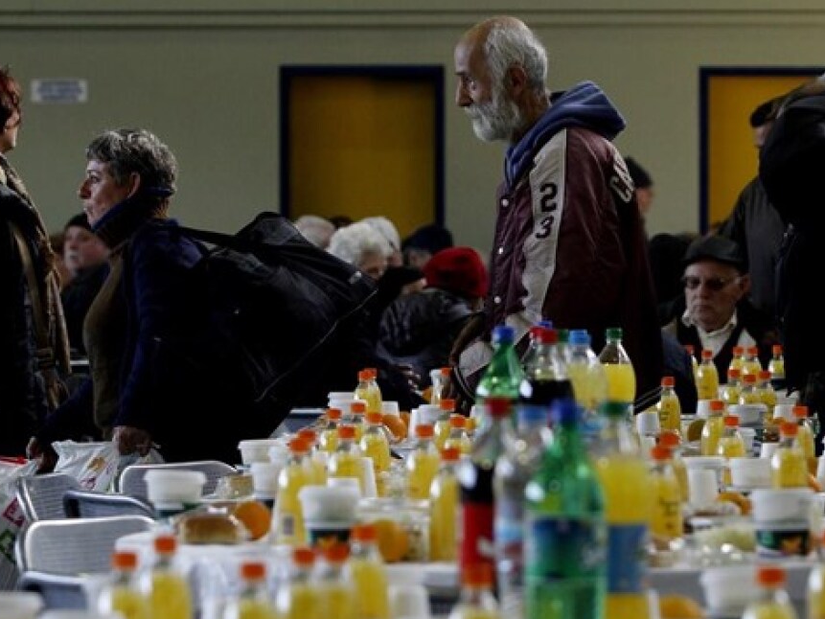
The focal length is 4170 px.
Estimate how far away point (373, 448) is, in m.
12.146
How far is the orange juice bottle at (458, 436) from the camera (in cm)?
1192.7
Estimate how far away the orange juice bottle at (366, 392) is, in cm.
1510.6
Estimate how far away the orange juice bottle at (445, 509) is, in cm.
916.4
